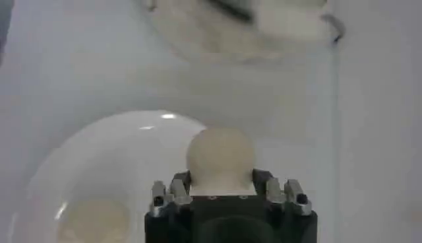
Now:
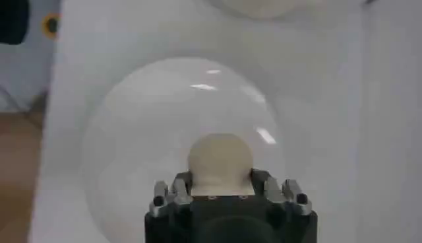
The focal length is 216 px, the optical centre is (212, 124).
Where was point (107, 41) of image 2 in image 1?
[53, 94]
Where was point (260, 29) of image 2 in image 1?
[224, 71]
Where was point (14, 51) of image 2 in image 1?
out of view
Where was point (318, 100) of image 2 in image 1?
[289, 141]
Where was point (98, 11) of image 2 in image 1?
[43, 62]
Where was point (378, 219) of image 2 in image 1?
out of view
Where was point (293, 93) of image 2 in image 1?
[262, 135]
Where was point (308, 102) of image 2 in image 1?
[278, 144]
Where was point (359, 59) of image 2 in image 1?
[330, 95]
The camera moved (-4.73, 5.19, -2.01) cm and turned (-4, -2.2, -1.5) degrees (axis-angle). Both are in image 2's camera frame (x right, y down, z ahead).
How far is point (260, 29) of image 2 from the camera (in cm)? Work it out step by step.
Same point in image 1: (224, 71)
Lens distortion: small
Corrected for the turn = (224, 71) rotated by (4, 2.2, 1.5) degrees = (234, 55)
Disparity in x = 234 - 260 = -26 px
Pixels from centre = 234 - 212 = 22 px
Depth = (focal length * move right - pixels from centre * move ahead) / disparity = (216 * (-4.73) - 22 * (-2.01)) / (-26) = (-1021.68 - (-44.22)) / (-26) = -977.46 / (-26) = 37.6 cm
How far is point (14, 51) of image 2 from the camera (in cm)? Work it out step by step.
Same point in image 1: out of view, so can't triangulate
Estimated depth ~ 66.0 cm
